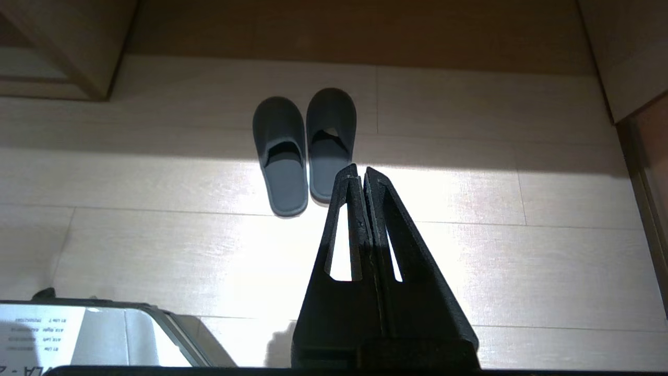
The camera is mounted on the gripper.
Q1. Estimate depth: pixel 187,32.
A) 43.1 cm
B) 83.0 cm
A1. B) 83.0 cm

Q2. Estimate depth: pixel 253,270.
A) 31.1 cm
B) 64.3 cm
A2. B) 64.3 cm

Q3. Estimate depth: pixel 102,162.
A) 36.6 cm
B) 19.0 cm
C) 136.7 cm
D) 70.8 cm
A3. D) 70.8 cm

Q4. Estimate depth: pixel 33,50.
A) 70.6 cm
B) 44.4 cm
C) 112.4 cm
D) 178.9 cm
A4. A) 70.6 cm

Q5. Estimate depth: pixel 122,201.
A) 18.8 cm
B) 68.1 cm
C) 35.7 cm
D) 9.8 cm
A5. B) 68.1 cm

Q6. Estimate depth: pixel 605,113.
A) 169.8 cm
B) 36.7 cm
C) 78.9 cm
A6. C) 78.9 cm

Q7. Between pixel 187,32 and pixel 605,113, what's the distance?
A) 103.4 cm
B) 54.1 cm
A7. A) 103.4 cm

